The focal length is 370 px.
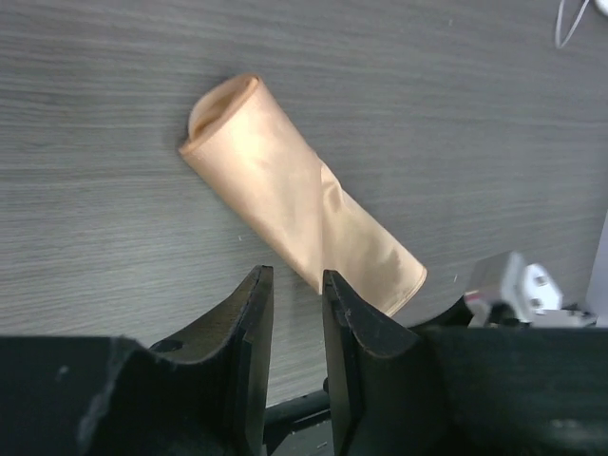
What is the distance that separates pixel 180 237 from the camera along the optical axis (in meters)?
0.28

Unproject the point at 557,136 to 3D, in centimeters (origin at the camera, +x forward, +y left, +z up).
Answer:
(48.7, -33.3, 12.4)

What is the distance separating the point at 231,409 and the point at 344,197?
27.2 centimetres

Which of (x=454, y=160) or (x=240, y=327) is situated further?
(x=454, y=160)

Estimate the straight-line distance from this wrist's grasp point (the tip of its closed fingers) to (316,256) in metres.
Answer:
0.17

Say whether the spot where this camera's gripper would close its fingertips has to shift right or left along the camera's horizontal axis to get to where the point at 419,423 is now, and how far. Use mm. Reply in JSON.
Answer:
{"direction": "right", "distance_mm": 16}

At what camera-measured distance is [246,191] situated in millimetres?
268

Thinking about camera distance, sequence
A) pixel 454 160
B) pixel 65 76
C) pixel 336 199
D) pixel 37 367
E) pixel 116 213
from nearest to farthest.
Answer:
pixel 37 367, pixel 65 76, pixel 116 213, pixel 336 199, pixel 454 160

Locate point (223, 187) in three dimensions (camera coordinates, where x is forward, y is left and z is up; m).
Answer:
(0.267, 0.058, 0.030)

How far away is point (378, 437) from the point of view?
6.0 cm

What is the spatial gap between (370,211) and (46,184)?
263mm

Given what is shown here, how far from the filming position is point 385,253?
1.164 feet

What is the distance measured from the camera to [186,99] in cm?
26.1

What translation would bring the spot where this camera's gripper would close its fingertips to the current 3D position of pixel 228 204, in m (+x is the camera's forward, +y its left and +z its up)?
(0.134, 0.055, 0.037)

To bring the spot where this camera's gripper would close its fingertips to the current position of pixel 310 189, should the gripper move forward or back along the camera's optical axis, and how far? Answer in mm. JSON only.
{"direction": "forward", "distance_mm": 149}

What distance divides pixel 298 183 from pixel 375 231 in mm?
99

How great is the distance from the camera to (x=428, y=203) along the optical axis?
1.317 ft

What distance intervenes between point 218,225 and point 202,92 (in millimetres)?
99

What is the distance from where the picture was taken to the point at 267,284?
0.408 feet

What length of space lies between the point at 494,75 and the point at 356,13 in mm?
190

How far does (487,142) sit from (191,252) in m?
0.35

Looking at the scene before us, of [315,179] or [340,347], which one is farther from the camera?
[315,179]

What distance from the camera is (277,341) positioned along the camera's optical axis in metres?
0.35

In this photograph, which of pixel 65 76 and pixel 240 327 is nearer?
pixel 240 327

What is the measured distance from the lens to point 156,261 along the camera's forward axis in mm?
278

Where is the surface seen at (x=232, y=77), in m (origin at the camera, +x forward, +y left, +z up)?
(0.273, 0.053, 0.112)

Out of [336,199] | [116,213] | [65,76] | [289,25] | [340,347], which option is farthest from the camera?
[336,199]
